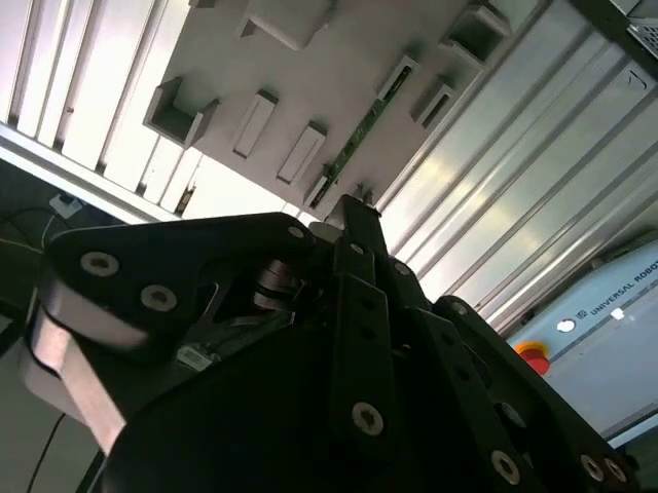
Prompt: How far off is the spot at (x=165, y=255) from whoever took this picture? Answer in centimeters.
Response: around 8.6 cm

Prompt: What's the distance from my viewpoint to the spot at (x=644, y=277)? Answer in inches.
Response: around 14.6 in

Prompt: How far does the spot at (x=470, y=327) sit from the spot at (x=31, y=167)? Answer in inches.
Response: around 16.5 in

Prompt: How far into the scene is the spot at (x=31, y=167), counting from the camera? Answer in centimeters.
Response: around 37.5 cm

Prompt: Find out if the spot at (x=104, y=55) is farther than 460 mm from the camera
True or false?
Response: false

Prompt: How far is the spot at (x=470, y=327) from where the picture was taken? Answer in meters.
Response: around 0.117 m

